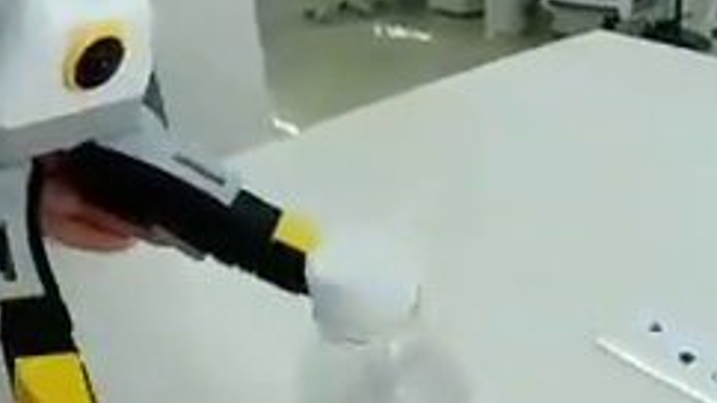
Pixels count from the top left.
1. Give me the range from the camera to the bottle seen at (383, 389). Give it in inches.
7.2 inches
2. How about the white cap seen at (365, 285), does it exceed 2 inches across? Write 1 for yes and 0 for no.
0
